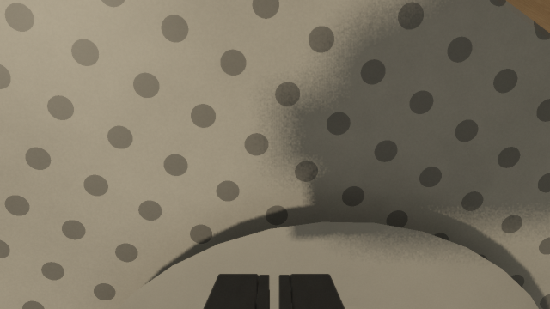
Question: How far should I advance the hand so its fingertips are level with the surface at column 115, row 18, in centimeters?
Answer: Looks like 3.7 centimeters.

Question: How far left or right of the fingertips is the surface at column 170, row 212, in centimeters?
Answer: Best guess: 3.4 centimeters to the left.

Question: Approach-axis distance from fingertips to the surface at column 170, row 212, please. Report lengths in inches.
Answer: That'd be 2.0 inches.

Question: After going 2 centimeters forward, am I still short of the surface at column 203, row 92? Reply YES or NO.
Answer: YES

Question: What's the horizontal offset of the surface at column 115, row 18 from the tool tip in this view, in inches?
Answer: Around 1.7 inches to the left.

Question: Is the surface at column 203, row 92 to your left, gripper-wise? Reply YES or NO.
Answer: YES

